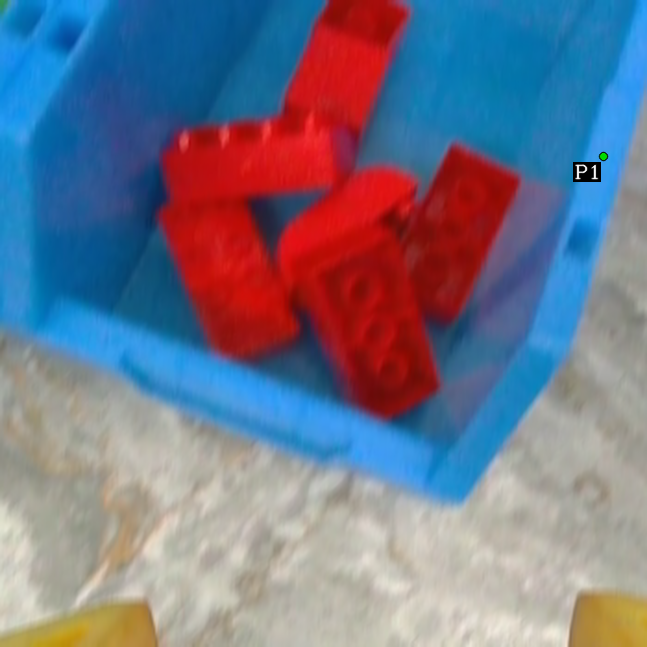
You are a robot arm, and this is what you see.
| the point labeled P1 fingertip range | 148 mm |
